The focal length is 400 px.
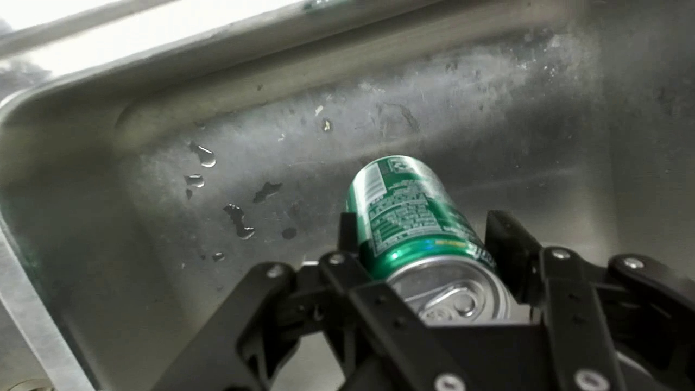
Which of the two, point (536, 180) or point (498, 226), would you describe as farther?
point (536, 180)

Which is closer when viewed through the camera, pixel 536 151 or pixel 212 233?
pixel 536 151

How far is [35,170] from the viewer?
218mm

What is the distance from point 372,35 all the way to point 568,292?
23.3 cm

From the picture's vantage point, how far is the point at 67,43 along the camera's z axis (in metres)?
0.173

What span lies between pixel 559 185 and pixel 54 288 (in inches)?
13.75

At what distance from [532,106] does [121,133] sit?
307 mm

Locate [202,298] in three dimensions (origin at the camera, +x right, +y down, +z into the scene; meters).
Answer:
(-0.130, 0.094, 0.345)

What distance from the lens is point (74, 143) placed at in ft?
0.806

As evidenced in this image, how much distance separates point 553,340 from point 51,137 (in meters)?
0.260

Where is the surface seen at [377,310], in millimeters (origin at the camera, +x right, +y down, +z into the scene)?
(6, 27, 89)

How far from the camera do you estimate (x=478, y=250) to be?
0.140 m

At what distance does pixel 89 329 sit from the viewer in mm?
239

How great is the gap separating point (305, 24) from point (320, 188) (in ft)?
0.474

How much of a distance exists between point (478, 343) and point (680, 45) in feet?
0.758

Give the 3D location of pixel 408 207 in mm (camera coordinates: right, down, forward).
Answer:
(23, 7, 156)

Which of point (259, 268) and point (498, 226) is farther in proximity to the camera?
point (498, 226)

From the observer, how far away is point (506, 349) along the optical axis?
0.283ft

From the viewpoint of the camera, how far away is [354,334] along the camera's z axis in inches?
3.85

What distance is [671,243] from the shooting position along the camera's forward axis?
10.00 inches

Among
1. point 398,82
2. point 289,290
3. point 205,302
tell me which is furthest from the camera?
point 205,302

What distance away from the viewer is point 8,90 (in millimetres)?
180

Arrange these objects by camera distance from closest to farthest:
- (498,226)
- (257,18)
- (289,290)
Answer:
(289,290)
(498,226)
(257,18)
